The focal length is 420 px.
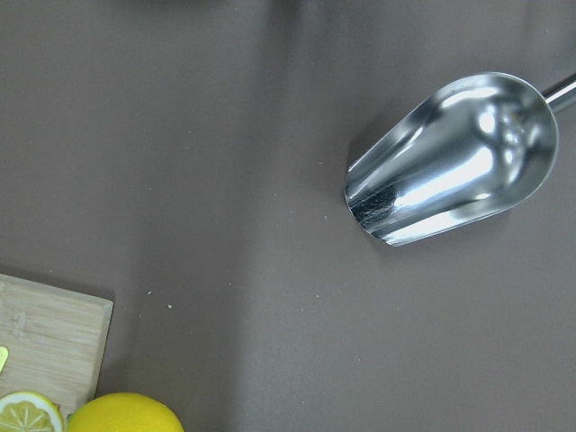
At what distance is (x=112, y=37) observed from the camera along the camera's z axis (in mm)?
328

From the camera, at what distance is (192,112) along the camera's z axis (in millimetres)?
330

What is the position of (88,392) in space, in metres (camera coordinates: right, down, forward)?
(-0.157, 0.139, 0.324)

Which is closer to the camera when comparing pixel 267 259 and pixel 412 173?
pixel 412 173

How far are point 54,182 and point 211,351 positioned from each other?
0.19 metres

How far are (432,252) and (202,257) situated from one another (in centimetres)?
18.5

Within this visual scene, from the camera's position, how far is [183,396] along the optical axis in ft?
1.12

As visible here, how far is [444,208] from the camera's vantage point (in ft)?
1.03

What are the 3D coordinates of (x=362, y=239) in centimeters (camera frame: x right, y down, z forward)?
(5.9, 2.0, 33.4)

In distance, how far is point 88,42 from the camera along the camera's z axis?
32.8cm

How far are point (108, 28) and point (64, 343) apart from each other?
0.25 meters

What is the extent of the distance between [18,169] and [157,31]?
0.515ft

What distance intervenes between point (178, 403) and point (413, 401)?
0.19 metres

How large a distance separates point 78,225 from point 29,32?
15.7cm

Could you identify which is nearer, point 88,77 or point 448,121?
point 448,121

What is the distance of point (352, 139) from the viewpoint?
330 mm

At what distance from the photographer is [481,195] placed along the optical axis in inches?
12.08

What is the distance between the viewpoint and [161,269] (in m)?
0.34

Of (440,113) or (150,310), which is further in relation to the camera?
(150,310)

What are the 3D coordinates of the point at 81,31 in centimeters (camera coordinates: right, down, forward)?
(-16.4, -14.4, 32.8)

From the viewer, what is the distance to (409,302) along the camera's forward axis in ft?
1.10
